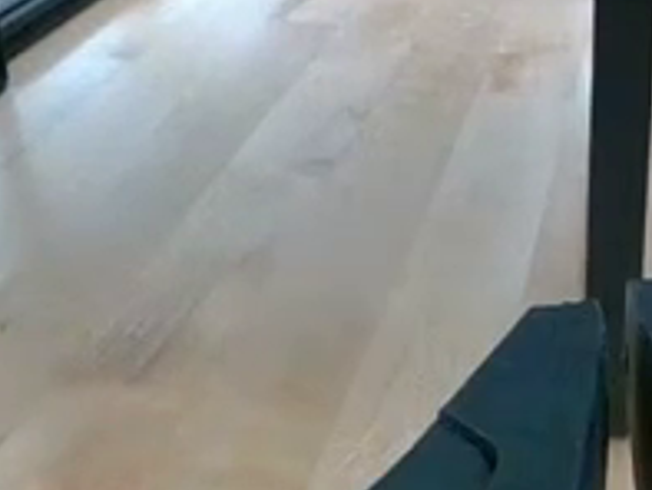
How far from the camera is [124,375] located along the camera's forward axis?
381mm

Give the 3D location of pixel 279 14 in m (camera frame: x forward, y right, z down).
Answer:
(0.659, -0.027, -0.141)

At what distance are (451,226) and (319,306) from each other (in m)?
0.072

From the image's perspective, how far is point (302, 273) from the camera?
16.66 inches

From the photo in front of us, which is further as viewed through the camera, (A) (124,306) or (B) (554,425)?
(A) (124,306)

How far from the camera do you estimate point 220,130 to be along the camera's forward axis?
0.532 metres

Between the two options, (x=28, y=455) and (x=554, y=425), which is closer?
(x=554, y=425)

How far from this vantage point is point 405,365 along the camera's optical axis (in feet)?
1.207

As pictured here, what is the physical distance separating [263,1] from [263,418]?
0.385 meters

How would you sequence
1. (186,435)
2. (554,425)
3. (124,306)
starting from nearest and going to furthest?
(554,425) < (186,435) < (124,306)

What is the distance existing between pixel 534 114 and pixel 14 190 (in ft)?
0.790

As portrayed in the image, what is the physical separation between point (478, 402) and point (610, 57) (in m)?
0.187

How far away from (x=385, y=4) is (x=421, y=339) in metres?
0.332

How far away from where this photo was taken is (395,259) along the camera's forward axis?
0.424 metres

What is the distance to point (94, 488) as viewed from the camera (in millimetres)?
336

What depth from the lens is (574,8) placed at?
62.9 cm

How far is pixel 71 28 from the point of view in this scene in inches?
26.00

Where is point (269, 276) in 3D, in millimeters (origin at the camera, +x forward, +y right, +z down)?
(423, -20, 11)

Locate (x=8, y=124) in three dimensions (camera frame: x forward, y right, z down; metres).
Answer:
(0.553, -0.153, -0.061)

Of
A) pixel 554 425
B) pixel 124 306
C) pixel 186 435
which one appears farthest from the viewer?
pixel 124 306

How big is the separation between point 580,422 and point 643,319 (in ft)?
0.074

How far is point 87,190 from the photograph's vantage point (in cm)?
49.1

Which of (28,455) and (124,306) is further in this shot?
(124,306)
